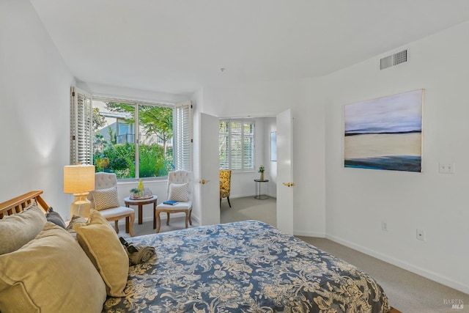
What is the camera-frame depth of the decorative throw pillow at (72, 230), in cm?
170.1
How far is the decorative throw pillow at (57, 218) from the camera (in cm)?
160.7
